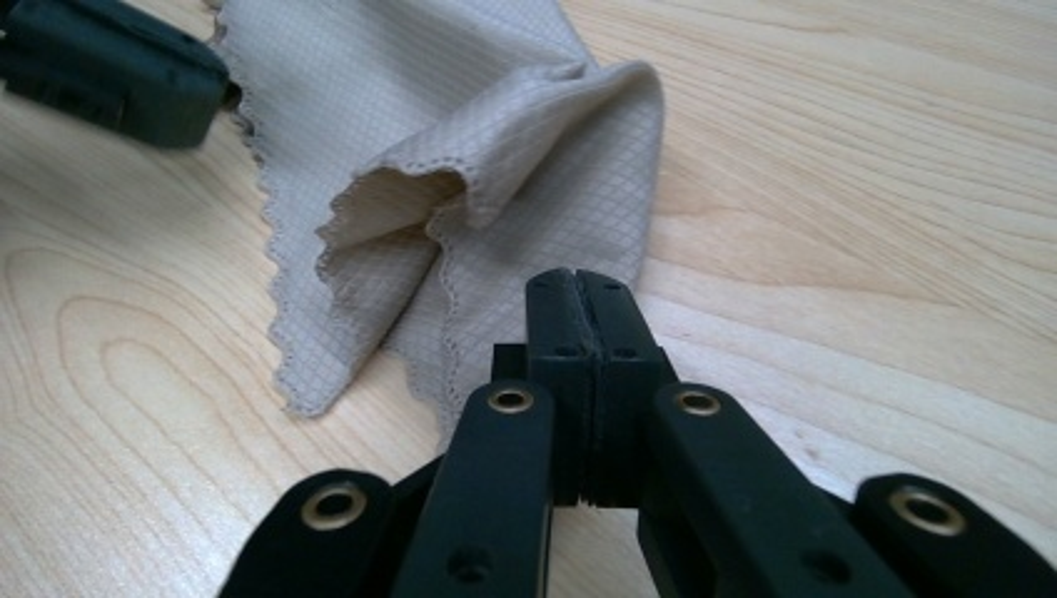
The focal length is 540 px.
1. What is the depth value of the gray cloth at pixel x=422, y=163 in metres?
0.109
